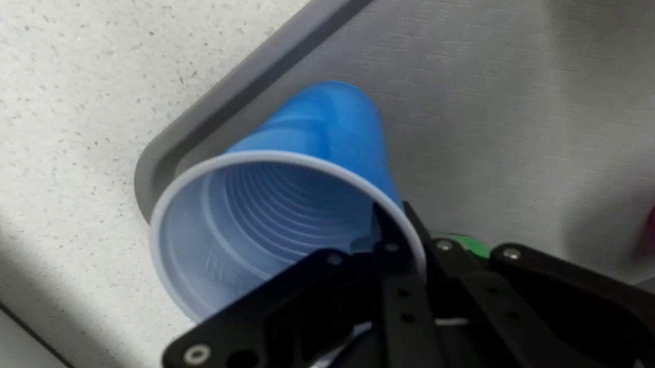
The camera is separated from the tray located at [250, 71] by 0.21 m.
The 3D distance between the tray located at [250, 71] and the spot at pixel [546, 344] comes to 0.18 m.
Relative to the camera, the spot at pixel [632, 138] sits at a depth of 0.24 m.
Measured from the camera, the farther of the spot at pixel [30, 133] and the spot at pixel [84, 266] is the spot at pixel [84, 266].
